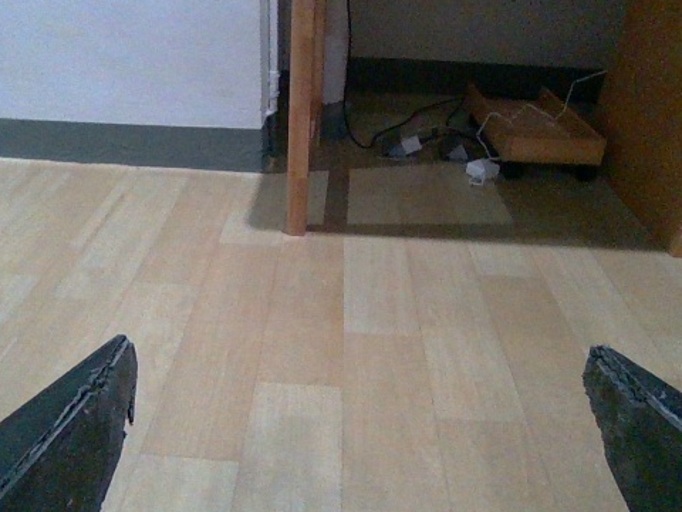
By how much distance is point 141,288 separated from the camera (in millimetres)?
959

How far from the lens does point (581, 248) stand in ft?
3.83

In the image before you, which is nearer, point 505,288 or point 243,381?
point 243,381

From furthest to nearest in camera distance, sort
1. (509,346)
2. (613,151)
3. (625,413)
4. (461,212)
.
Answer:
(613,151) > (461,212) > (509,346) > (625,413)

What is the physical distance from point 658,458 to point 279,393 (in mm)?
727

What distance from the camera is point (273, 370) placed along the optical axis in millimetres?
819

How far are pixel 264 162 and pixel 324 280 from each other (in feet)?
1.55

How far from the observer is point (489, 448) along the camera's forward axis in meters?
0.73

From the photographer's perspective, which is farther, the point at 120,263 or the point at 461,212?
the point at 461,212

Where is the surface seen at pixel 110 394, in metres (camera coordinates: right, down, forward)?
(-0.036, 0.022, 0.087)

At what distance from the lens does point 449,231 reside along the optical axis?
1195mm

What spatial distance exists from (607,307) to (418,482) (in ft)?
1.71

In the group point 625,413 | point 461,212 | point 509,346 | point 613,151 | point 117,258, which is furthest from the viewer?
point 613,151

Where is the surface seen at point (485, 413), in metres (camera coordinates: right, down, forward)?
(0.193, 0.210, 0.777)

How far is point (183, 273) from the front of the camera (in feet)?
3.29

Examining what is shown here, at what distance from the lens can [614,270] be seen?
1.10 meters

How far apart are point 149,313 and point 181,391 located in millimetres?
184

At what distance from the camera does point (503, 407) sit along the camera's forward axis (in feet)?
2.59

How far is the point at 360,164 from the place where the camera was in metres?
1.45

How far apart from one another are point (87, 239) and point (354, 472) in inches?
27.65

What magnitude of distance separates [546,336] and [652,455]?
0.89m

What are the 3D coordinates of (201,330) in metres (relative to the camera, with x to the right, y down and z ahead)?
(-0.219, 0.116, 0.879)

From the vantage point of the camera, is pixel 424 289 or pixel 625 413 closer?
pixel 625 413
